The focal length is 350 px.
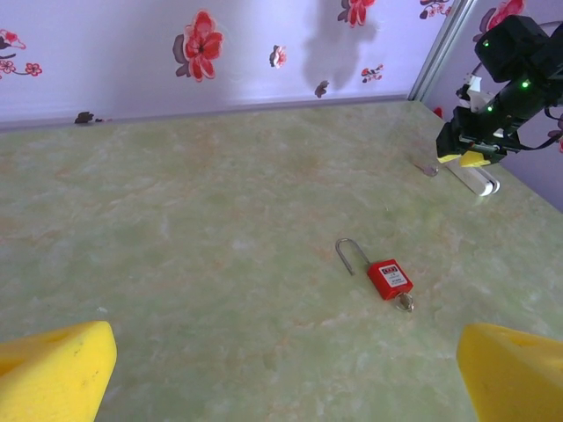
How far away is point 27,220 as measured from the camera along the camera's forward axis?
16.51 inches

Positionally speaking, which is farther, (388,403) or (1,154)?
(1,154)

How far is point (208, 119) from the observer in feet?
2.133

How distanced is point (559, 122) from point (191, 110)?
0.727 metres

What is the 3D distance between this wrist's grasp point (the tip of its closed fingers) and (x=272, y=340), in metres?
0.300

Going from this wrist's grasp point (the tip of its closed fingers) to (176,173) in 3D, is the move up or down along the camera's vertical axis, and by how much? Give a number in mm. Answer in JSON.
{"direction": "up", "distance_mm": 87}

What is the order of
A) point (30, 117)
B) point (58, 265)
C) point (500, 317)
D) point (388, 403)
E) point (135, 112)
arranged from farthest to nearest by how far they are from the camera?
point (135, 112) → point (30, 117) → point (500, 317) → point (58, 265) → point (388, 403)

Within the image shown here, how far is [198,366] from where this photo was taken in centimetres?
34.1

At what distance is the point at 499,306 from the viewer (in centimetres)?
46.9

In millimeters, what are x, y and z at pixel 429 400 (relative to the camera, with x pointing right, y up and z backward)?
(156, -200, -361)

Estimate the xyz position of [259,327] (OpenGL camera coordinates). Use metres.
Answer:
(-0.024, -0.129, -0.382)

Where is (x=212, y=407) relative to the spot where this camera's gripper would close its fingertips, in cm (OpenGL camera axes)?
(-6.5, -15.3, -22.3)

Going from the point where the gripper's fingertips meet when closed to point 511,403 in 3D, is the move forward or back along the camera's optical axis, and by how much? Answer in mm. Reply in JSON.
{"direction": "back", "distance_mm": 20}

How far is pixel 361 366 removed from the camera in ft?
1.223

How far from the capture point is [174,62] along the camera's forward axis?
0.599 m

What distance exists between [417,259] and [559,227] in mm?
339

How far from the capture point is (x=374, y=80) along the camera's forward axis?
840mm

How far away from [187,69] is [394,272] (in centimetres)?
48.9

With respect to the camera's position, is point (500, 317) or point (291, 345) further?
point (500, 317)

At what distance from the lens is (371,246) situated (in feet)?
1.645

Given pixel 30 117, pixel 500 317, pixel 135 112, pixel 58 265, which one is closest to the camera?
pixel 58 265

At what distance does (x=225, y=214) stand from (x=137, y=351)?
21.2 centimetres

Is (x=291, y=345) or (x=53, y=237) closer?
(x=291, y=345)

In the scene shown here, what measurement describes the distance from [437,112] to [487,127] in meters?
0.452

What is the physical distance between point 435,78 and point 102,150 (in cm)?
80.3

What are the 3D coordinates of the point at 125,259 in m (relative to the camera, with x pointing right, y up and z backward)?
(-0.185, -0.058, -0.408)

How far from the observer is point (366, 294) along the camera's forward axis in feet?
1.447
